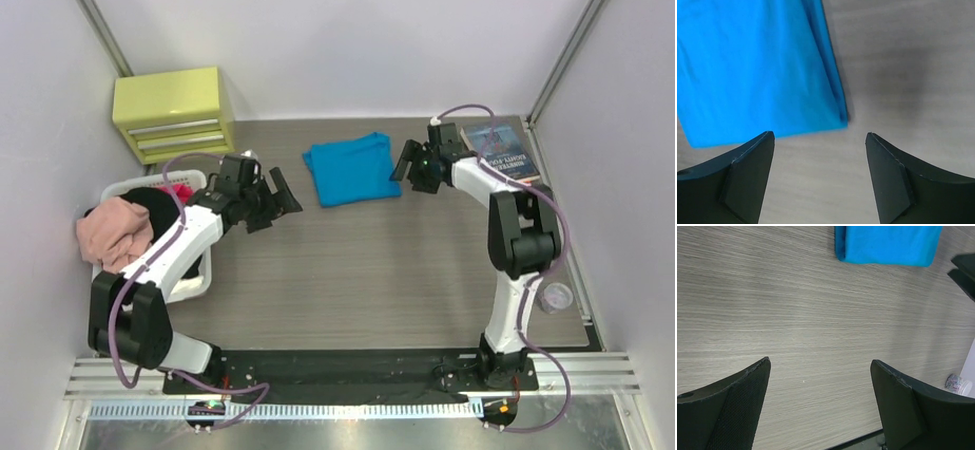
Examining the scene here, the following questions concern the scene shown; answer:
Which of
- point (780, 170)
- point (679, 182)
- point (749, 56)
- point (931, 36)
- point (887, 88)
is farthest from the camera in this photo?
point (780, 170)

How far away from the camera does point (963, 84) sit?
5.63 inches

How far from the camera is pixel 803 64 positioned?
0.171 meters

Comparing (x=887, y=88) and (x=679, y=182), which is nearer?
(x=679, y=182)

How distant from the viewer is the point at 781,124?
19.7cm

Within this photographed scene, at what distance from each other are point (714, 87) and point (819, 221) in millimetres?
196

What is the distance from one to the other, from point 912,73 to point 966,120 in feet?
0.166

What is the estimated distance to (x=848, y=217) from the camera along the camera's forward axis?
22.3 cm

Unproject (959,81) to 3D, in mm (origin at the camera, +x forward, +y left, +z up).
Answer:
(144, -92, 21)

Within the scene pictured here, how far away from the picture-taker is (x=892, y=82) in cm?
16.4

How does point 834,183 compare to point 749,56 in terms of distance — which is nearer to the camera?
point 749,56

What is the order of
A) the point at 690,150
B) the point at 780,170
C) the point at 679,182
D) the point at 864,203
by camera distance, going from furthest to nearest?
the point at 690,150, the point at 780,170, the point at 864,203, the point at 679,182

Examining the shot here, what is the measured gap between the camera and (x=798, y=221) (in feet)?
0.860

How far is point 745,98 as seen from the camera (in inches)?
8.15

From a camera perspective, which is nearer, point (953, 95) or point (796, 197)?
point (953, 95)

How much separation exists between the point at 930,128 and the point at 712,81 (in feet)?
0.719

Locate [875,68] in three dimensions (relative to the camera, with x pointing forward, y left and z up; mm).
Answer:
(167, -40, 35)

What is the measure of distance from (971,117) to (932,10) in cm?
7.9

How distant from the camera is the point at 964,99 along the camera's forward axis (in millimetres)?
145

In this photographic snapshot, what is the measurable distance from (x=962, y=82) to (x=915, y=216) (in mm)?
111

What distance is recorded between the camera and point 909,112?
16.4cm

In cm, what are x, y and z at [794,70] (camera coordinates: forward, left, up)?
(17.2, 2.6, 3.4)

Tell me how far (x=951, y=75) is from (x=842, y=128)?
96 millimetres
